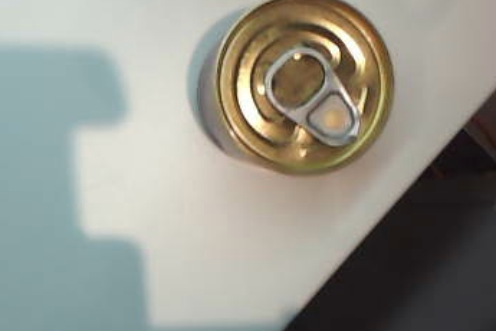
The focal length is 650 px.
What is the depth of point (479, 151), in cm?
89.9
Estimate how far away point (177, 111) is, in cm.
22.3
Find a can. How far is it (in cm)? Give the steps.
Position in the image: (296, 84)
Edges: (212, 53), (388, 112)
Span in pixels = √((388 - 212)² + (112 - 53)²) = 186 px
Real span ≈ 5.5 cm
Distance = focal length × real span / span in pixels = 650 × 5.5 / 186 = 19.2 cm
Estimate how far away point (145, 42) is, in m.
0.222
